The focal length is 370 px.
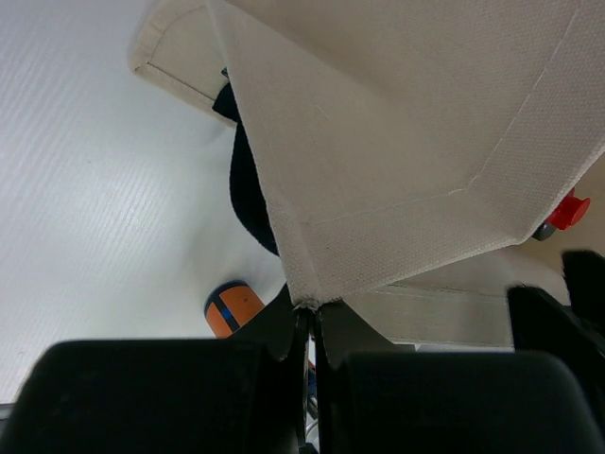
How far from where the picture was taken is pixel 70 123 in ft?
0.74

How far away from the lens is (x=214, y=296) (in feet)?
1.17

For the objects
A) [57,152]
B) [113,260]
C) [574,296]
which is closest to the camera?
[574,296]

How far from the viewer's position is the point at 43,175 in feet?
0.76

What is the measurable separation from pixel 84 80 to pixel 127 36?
37 millimetres

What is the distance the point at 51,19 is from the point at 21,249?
146 millimetres

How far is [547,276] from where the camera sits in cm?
28.5

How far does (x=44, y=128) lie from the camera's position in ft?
0.72

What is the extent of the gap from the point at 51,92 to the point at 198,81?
0.09m

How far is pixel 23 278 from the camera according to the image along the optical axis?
0.835 ft

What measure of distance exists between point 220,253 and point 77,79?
17.8cm

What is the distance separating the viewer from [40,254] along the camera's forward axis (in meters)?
0.25

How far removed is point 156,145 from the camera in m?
0.26

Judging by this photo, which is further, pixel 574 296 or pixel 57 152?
pixel 57 152

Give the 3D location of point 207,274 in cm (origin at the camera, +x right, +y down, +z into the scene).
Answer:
(-9.4, 4.4, 34.6)

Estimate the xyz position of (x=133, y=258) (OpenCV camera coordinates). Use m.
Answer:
(-0.140, 0.025, 0.295)

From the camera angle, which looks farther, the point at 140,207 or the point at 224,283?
the point at 224,283

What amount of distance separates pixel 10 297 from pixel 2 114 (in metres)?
0.13

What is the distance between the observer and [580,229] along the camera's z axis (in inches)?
12.04

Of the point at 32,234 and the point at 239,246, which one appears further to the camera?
the point at 239,246

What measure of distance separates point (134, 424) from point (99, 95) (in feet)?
0.82

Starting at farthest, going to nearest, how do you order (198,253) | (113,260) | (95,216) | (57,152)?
(198,253), (113,260), (95,216), (57,152)

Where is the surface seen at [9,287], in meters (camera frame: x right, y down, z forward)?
(-0.206, 0.041, 0.252)
